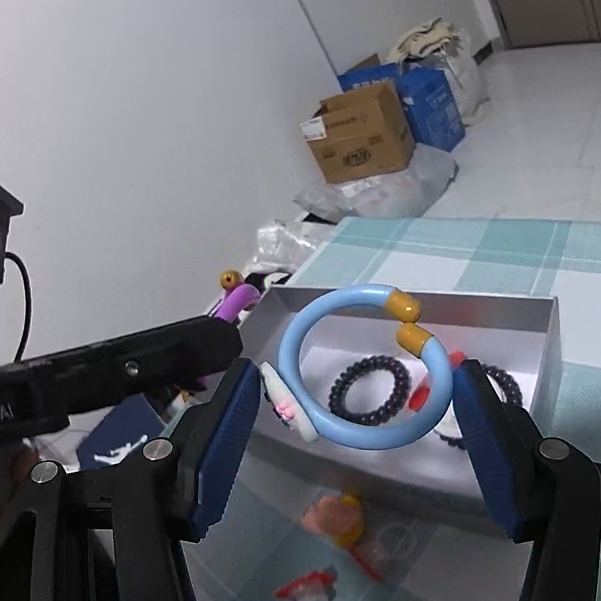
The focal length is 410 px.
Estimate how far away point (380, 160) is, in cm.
114.4
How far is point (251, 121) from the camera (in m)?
1.109
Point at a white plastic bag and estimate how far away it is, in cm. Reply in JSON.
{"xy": [392, 195], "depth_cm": 109.0}
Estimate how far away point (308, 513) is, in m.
0.185
